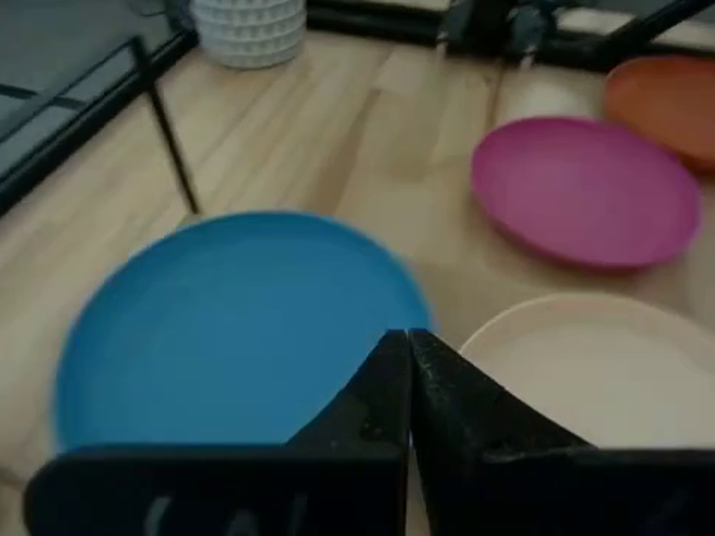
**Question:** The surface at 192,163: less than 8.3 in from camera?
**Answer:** no

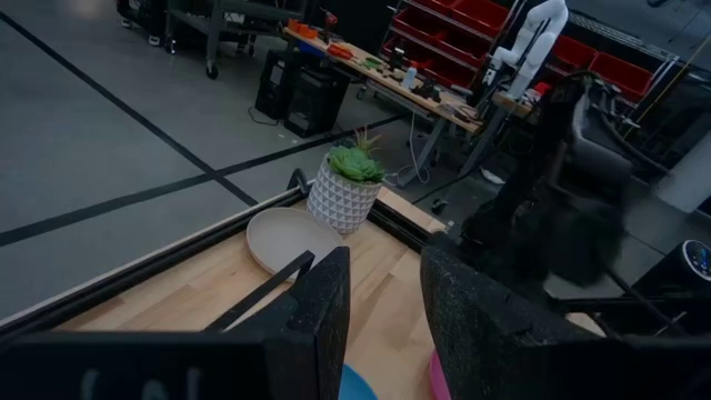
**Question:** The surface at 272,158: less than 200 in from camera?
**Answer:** yes

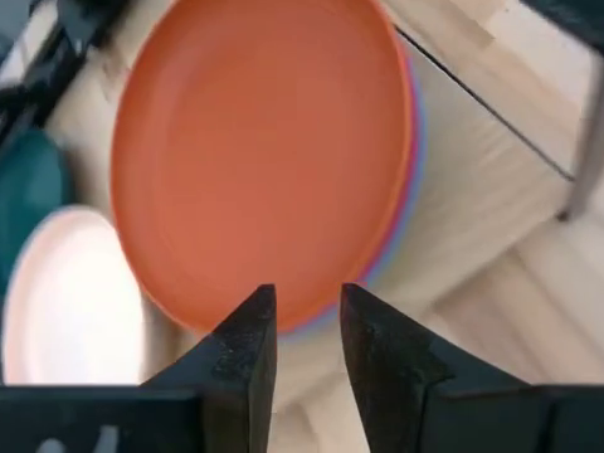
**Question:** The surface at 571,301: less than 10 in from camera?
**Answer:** yes

